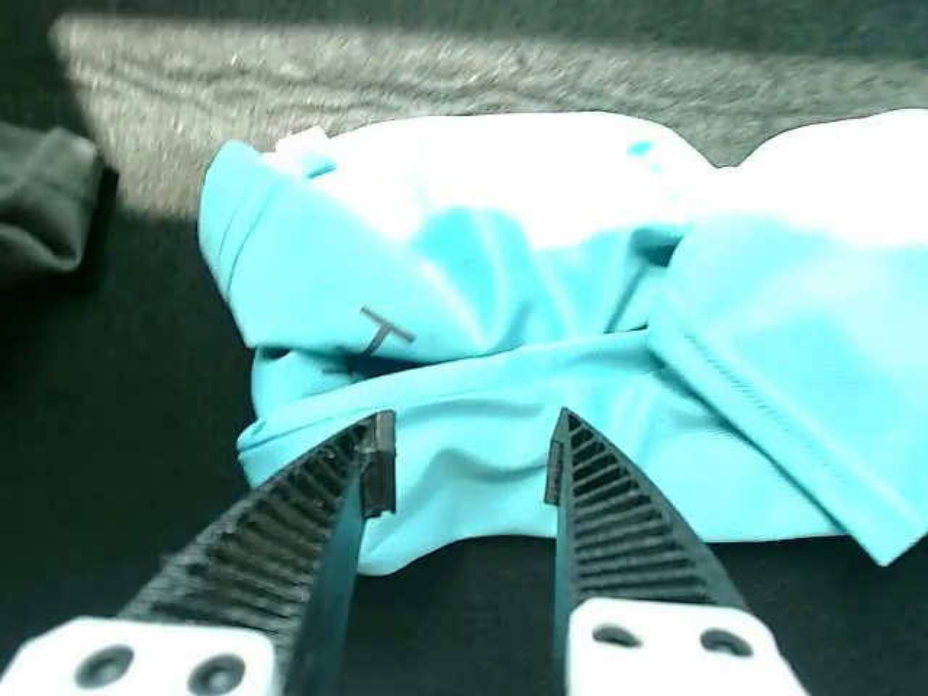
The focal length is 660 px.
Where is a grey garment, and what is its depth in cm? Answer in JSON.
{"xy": [50, 170], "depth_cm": 21.7}
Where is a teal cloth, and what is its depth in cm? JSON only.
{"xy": [474, 276], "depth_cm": 20.4}
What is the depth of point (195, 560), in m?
0.09
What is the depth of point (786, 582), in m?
0.21
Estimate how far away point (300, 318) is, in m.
0.20
